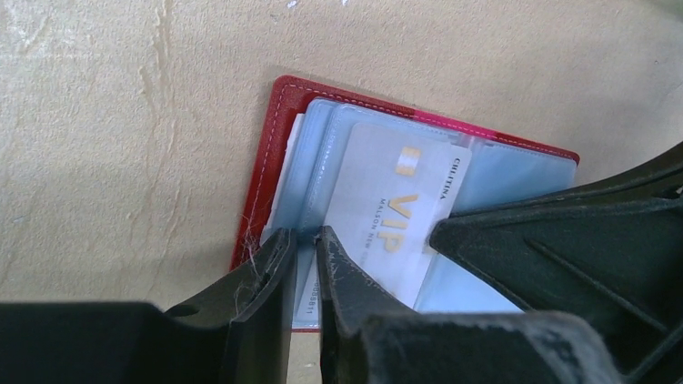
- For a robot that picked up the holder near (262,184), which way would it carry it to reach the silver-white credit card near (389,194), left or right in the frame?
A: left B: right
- B
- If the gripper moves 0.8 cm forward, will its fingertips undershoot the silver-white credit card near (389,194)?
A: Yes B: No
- A
